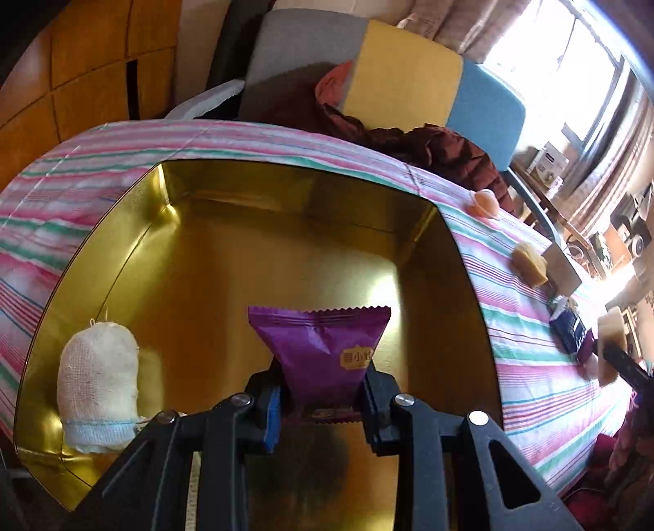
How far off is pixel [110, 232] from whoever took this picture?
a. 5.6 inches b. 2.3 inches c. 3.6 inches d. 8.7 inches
a
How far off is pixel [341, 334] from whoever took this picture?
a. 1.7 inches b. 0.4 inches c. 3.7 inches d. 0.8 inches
c
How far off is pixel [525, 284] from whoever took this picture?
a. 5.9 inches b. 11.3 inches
b
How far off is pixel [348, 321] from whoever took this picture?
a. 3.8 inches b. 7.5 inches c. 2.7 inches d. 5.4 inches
a
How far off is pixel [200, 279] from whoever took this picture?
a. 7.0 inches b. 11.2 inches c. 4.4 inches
a
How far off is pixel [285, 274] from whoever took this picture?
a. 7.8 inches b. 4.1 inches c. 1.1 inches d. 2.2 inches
a
